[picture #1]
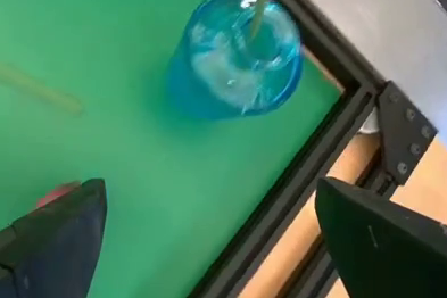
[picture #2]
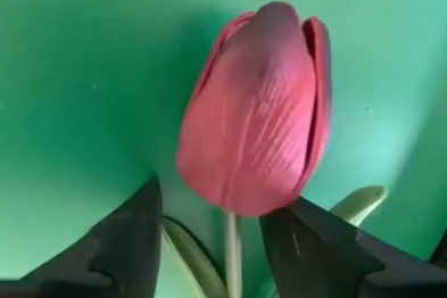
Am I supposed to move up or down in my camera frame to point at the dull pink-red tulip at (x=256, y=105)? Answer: up
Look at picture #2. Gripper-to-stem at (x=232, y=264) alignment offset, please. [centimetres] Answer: right by 0.8 and down by 2.2
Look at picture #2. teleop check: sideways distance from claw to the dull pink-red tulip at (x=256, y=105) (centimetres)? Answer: right by 0.6
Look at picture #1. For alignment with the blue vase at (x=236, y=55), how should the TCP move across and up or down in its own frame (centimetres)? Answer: right by 2.4 and up by 2.6
